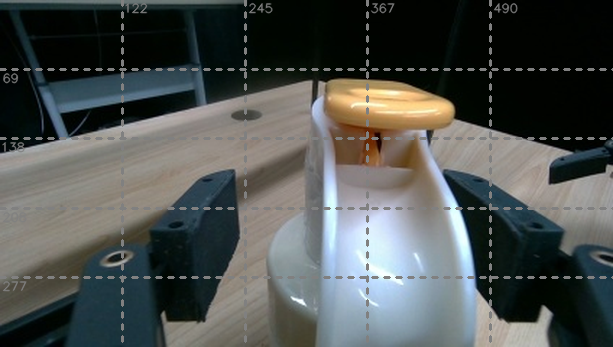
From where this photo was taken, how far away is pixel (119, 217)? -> 0.32 metres
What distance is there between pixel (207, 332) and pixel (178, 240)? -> 0.19 metres
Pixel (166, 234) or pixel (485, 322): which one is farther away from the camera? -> pixel (485, 322)
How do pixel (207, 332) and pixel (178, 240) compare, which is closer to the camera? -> pixel (178, 240)
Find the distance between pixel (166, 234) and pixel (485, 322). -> 0.27 metres
